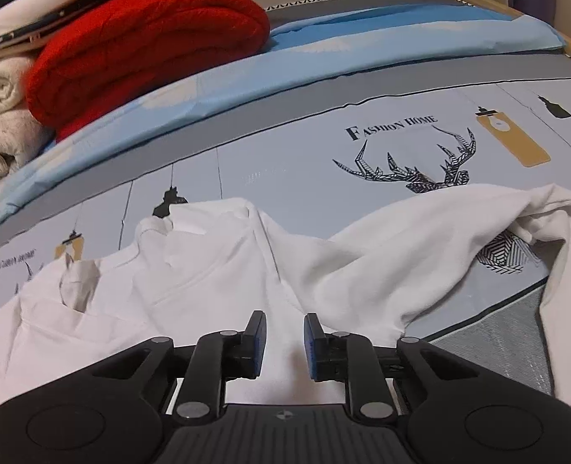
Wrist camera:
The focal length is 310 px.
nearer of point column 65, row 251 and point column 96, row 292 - Point column 96, row 292.
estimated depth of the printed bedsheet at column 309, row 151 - 36.0 cm.
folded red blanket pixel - column 143, row 38
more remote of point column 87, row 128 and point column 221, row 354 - Point column 87, row 128.
